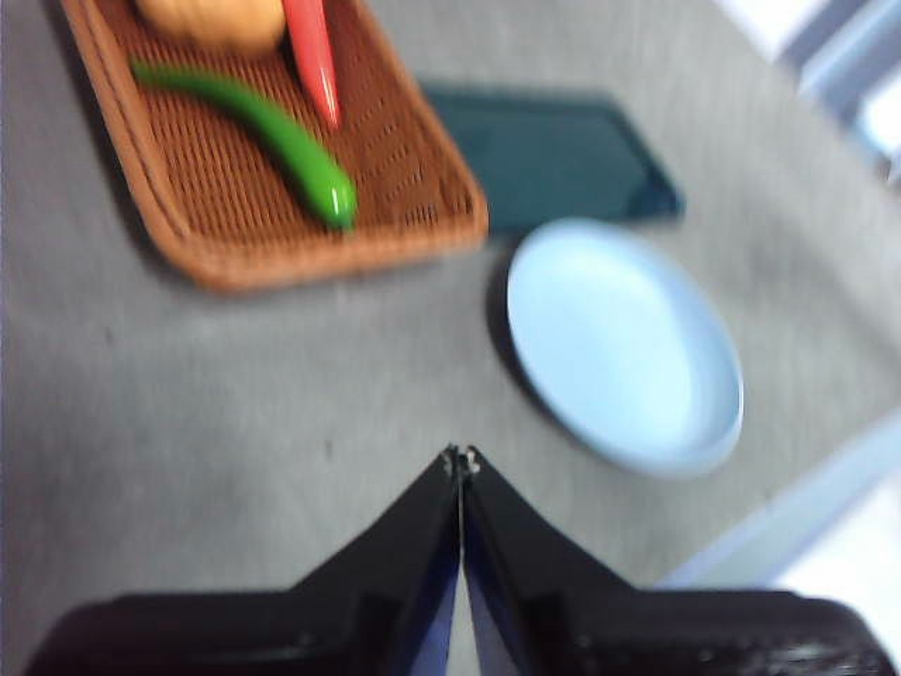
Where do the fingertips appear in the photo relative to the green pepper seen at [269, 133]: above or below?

Below

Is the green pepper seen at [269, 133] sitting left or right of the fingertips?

left

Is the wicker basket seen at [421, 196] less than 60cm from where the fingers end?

Yes

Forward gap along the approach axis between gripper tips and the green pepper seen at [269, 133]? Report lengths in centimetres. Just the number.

29.1

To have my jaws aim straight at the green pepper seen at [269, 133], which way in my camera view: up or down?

up

